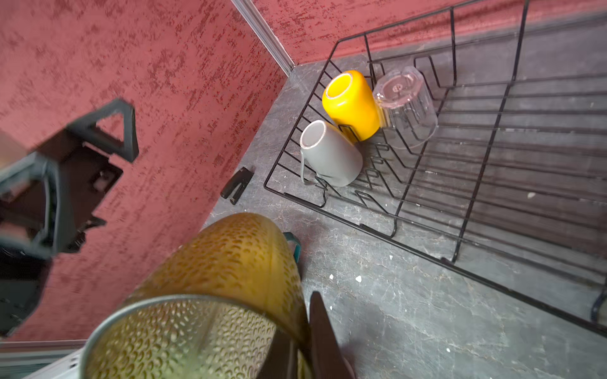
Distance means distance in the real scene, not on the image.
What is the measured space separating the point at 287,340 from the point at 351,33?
2.190 ft

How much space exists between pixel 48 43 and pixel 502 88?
84.1cm

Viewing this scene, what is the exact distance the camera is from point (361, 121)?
14.56 inches

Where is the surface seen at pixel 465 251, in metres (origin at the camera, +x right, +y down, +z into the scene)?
(0.214, 0.080, 0.275)

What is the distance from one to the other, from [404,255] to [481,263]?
87 mm

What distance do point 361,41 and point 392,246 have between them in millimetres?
508

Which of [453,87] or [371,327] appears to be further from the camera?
[453,87]

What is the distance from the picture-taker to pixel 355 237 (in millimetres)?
369

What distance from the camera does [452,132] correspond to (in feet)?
1.129

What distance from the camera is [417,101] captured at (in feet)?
0.958

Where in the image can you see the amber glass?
[223, 262]

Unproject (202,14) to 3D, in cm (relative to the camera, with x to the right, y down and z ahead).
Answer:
(-27.3, -44.9, 59.6)

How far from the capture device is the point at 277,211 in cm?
51.0

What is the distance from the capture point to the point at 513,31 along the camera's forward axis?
355mm

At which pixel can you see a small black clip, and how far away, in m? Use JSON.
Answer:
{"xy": [234, 182], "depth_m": 0.605}

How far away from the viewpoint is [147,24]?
0.524m

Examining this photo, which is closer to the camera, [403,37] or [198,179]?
[403,37]

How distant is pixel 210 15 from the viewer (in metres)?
0.610

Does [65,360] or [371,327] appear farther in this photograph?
[65,360]
